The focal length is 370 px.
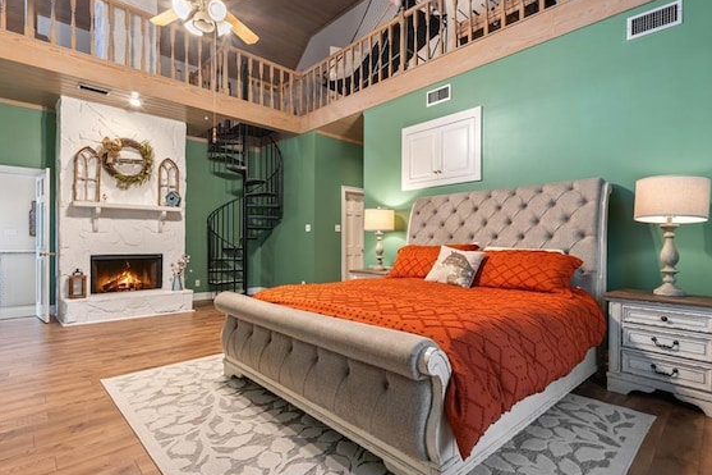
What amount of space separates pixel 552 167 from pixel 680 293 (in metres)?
1.42

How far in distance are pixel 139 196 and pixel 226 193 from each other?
5.92 feet

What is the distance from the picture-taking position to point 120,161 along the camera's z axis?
5.00 m

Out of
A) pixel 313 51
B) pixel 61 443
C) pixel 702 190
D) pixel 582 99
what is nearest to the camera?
pixel 61 443

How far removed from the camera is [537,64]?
3516 millimetres

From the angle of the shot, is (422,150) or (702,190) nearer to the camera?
(702,190)

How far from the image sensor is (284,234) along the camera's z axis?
6.67 m

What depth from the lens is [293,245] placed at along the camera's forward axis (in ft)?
21.2

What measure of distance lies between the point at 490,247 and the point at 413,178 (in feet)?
4.74

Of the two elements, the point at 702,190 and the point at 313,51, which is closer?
the point at 702,190

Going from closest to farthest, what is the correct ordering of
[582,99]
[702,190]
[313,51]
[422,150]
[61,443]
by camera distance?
[61,443] < [702,190] < [582,99] < [422,150] < [313,51]

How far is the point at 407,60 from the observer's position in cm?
510

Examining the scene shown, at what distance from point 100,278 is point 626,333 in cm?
591

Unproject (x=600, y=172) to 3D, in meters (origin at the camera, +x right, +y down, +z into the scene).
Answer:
(2.02, -0.54, 3.13)

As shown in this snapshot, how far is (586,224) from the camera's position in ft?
9.61

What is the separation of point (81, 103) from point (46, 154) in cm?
97

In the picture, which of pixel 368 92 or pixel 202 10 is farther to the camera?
pixel 368 92

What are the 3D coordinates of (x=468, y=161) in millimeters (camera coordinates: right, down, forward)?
(1193, -797, 3972)

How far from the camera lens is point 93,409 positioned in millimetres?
2191

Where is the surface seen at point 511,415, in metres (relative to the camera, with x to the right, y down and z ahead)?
(0.73, 0.84, 1.73)

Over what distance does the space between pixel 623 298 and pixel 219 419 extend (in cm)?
266

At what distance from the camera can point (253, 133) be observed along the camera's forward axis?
684cm

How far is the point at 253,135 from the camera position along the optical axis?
6882mm
